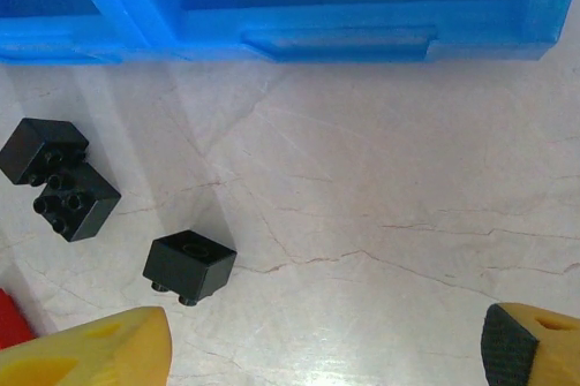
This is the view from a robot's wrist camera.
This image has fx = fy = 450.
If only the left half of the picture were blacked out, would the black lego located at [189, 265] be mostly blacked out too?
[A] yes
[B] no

[A] yes

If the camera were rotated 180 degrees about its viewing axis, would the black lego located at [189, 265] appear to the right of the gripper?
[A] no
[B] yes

[B] yes

